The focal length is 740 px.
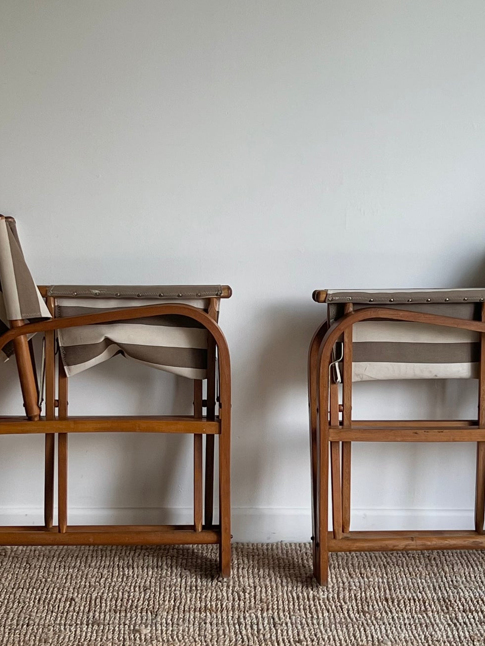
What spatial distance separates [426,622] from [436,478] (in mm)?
545

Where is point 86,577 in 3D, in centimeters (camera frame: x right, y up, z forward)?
(-38, -62, 180)

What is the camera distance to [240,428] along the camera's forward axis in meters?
2.04

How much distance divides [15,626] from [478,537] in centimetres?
108

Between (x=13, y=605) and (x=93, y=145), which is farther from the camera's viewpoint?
(x=93, y=145)

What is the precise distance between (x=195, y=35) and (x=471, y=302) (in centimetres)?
98

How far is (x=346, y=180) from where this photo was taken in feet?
6.44

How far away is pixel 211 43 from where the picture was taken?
6.35ft

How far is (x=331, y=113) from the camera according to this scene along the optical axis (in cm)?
195

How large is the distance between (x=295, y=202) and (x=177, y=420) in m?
0.66

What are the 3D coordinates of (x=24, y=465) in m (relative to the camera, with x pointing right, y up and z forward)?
(-0.61, -0.40, 2.06)

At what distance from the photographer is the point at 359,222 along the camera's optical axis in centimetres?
197

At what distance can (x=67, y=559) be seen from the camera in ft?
6.24

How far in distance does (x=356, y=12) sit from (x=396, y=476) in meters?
1.24

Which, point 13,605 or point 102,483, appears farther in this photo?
point 102,483

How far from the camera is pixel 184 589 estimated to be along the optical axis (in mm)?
1731

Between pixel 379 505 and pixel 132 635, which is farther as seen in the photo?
pixel 379 505

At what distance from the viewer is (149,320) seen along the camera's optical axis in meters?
1.84

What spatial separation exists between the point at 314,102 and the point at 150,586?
50.4 inches

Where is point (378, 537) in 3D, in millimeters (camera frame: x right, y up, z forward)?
(328, -517, 1765)

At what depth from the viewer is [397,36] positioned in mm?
1931
